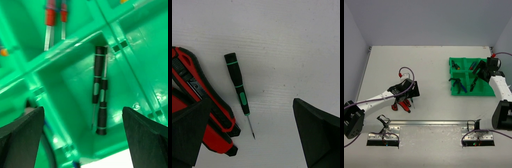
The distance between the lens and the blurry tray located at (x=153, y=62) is 24 centimetres.
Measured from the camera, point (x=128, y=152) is 27 centimetres away.
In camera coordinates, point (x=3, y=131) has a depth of 9 centimetres.
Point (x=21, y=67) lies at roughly 20 centimetres from the camera.
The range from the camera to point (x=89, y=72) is 27 centimetres.
